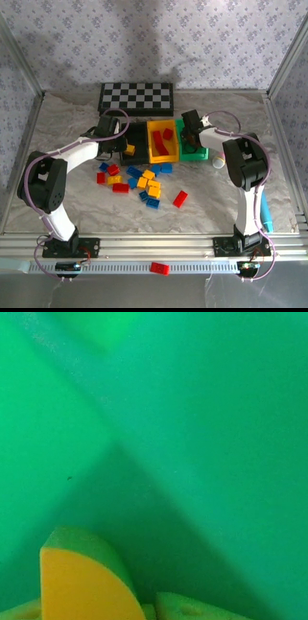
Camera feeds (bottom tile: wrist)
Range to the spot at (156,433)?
10.0 cm
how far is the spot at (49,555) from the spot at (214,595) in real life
4.6 cm
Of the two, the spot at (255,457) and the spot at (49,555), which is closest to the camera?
the spot at (49,555)
